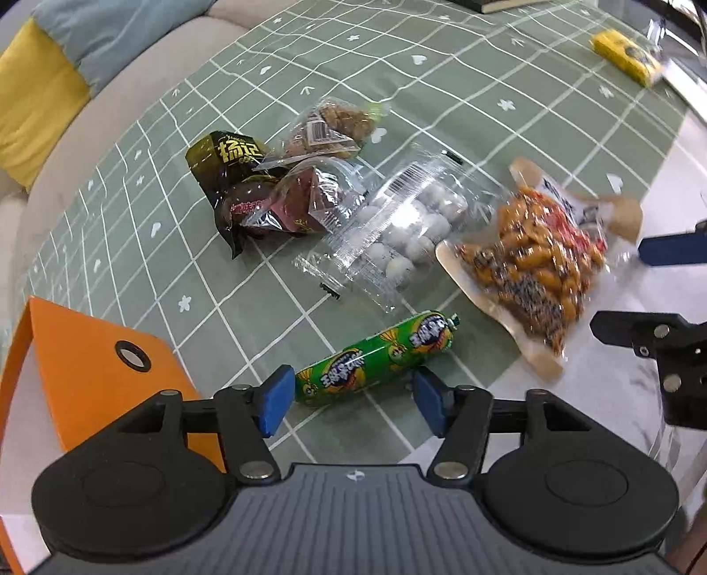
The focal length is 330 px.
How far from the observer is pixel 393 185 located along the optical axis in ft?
0.613

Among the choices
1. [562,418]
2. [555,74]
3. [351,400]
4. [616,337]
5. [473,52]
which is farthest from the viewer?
[473,52]

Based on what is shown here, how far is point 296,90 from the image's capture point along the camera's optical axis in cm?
26.5

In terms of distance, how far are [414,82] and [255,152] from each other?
0.143 meters

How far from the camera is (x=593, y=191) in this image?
16.4 centimetres

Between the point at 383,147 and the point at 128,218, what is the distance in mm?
272

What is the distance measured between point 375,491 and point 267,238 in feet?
0.620

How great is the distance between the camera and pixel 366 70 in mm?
249

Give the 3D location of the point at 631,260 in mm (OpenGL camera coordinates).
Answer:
(167, 21, -145)

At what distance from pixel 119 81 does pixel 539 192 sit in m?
0.822

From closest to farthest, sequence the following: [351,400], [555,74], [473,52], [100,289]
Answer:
1. [351,400]
2. [555,74]
3. [473,52]
4. [100,289]

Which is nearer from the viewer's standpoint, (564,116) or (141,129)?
(564,116)

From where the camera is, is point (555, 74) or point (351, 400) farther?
point (555, 74)

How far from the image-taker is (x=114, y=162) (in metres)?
0.350

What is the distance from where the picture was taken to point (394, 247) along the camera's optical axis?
0.576 ft

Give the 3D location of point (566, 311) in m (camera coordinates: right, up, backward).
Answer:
(0.105, -0.008, -0.139)

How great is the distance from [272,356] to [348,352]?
0.184ft

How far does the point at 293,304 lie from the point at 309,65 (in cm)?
25.3

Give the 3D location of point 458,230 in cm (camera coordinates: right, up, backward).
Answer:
(5.9, 3.6, -17.8)

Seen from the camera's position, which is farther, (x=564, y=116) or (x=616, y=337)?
(x=564, y=116)

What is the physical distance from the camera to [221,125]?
0.283m

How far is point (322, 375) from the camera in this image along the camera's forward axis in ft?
0.514

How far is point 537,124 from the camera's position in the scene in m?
0.188
